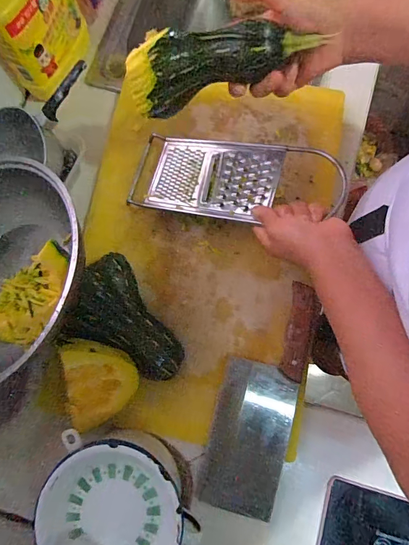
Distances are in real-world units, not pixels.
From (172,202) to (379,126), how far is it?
91.4cm

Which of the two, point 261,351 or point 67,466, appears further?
point 261,351

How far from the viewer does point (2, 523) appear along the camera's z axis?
44.8cm

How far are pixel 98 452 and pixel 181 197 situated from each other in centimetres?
32.2

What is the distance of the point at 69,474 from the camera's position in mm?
388

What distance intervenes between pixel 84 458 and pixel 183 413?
13.3 cm

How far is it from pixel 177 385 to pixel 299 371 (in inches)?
6.24

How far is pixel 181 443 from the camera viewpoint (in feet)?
1.539

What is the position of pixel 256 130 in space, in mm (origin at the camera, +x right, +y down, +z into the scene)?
(79, -216, 547)

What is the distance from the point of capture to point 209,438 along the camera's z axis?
470 millimetres

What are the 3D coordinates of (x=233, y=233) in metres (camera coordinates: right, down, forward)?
(0.041, -0.056, 0.512)

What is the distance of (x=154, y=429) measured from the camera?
0.467m

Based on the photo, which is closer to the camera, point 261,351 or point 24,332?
point 24,332

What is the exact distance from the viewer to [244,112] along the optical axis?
0.547 m

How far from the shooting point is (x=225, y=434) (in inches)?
18.55

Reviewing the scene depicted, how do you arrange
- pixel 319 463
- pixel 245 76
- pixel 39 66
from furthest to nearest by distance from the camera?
pixel 39 66 > pixel 319 463 > pixel 245 76

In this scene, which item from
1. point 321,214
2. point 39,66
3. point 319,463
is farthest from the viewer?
point 39,66

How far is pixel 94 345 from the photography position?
1.381 ft

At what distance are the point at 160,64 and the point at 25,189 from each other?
0.248 m

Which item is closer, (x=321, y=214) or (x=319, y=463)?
(x=321, y=214)

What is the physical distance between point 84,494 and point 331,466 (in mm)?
301

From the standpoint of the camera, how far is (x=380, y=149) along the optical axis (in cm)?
110.6

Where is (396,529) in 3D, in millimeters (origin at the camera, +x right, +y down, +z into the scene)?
(238, 318, 446)
